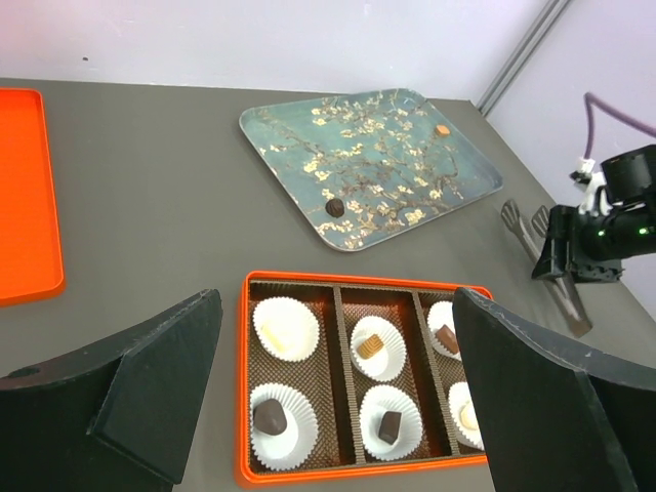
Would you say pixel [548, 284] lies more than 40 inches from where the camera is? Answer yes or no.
No
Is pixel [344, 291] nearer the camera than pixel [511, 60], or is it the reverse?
Pixel [344, 291]
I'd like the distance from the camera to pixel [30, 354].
14.4 inches
